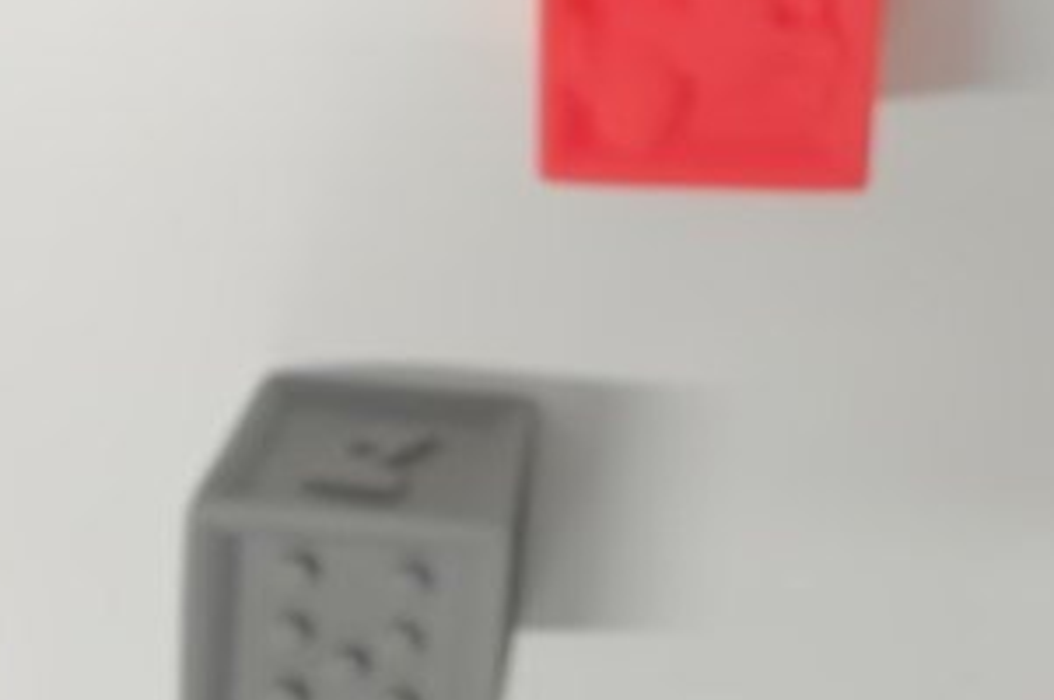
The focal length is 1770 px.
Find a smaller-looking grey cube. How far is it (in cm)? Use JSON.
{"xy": [355, 523], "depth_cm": 30.4}
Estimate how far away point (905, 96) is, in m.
0.336
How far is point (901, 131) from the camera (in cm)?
33.8
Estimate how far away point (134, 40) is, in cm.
33.4
